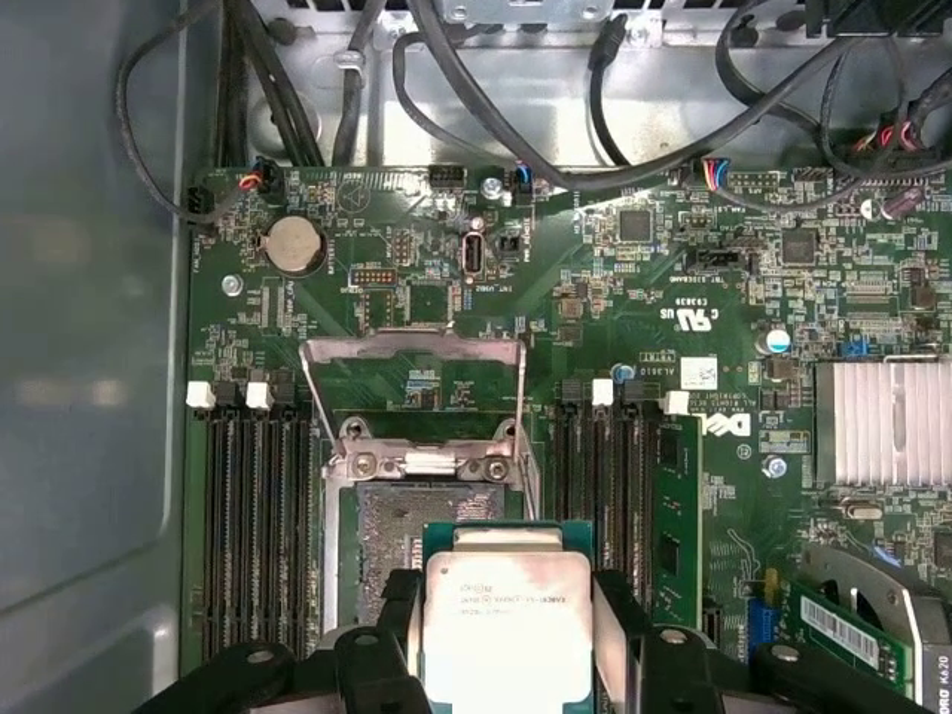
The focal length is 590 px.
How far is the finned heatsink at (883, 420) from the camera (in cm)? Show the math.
Actual span ≈ 4.1 cm
Edge pixels: (883, 362), (883, 485)
Span in the image = 485 - 362 = 123 px
Distance from the camera = focal length · actual span / span in the image = 590 · 4.1 / 123 = 19.7 cm
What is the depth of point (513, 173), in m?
0.214
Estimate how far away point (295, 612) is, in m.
0.208
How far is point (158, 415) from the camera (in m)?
0.201
